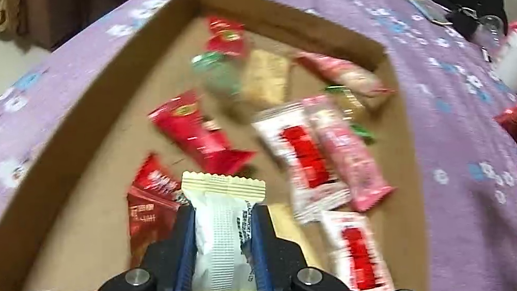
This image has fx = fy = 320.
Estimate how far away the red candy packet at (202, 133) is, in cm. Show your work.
Actual span ≈ 2.4 cm
Endpoints: (185, 151), (214, 122)
Span in the image = √((214 - 185)² + (151 - 122)²) = 41 px
Distance = focal length · actual span / span in the image = 320 · 2.4 / 41 = 18.7 cm
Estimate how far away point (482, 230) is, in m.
0.207
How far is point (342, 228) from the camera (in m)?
0.169
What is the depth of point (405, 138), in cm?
21.1
